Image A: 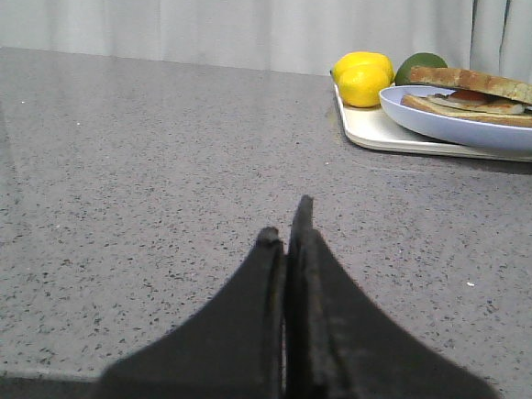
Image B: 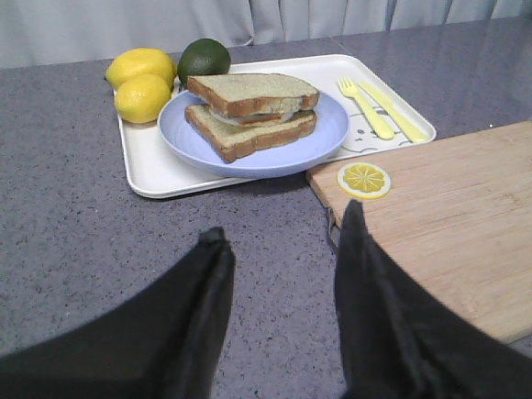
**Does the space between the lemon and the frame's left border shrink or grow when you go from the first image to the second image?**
Shrink

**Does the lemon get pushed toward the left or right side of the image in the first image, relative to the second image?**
Right

